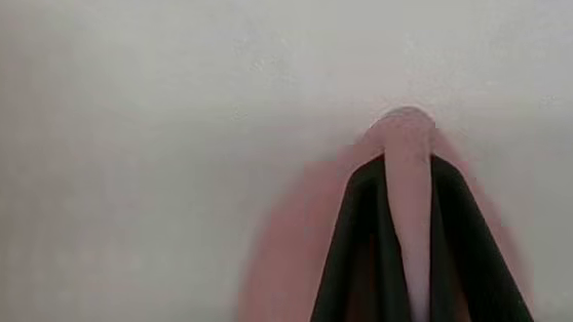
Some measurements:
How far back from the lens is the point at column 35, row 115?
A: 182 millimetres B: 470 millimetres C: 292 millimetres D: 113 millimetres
A: 182 millimetres
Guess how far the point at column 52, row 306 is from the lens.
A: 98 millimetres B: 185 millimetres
B: 185 millimetres
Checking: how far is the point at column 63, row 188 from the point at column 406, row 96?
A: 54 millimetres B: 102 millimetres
B: 102 millimetres
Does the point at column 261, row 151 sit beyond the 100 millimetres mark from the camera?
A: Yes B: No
A: Yes
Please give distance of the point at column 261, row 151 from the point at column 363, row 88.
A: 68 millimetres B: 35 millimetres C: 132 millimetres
B: 35 millimetres
